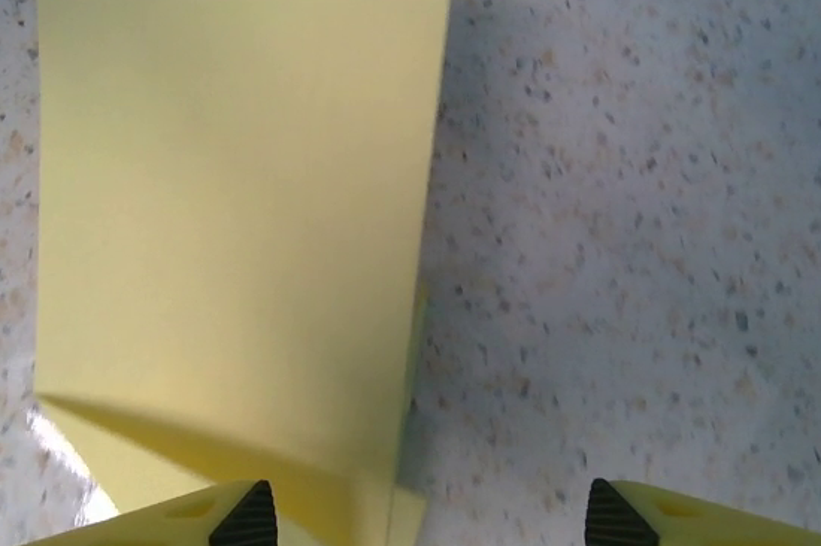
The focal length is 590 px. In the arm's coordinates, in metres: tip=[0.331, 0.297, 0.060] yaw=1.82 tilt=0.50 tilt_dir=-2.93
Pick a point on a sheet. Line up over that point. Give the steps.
Sheet: at (227, 199)
Going straight down, the gripper lands at: (426, 444)
Offset right in the image ≈ -0.041 m
Offset up in the image ≈ 0.056 m
Image right, in the arm's axes = (cos(yaw), sin(yaw)) = (cos(1.82), sin(1.82)) = (-0.247, 0.969)
Image up, in the arm's axes = (-sin(yaw), cos(yaw)) = (-0.969, -0.247)
Move = offset right × image right + offset up × image up = -0.041 × (-0.247, 0.969) + 0.056 × (-0.969, -0.247) = (-0.044, -0.054) m
New position = tip + move = (0.331, 0.297) + (-0.044, -0.054) = (0.287, 0.243) m
Distance to move = √((-0.044)² + (-0.054)²) = 0.070 m
Lined up to begin with (within 0.02 m)? 0.070 ≥ 0.02, so no
